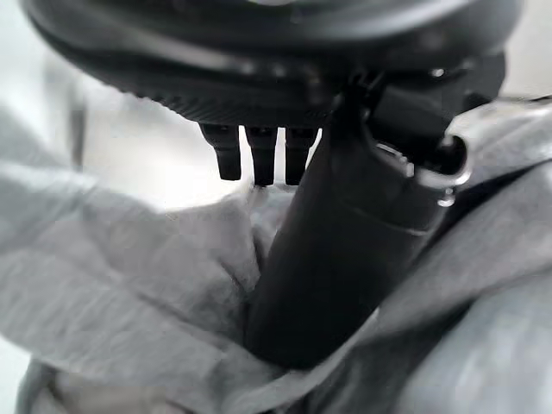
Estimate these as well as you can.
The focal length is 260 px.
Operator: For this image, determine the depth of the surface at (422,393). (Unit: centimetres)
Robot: 8.4
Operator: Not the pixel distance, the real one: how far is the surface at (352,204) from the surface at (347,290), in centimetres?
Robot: 2.8
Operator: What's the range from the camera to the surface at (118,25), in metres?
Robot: 0.044
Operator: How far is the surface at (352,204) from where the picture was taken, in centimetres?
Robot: 6.1
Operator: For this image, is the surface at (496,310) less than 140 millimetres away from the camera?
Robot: yes
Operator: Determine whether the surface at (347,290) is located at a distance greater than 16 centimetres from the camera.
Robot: no
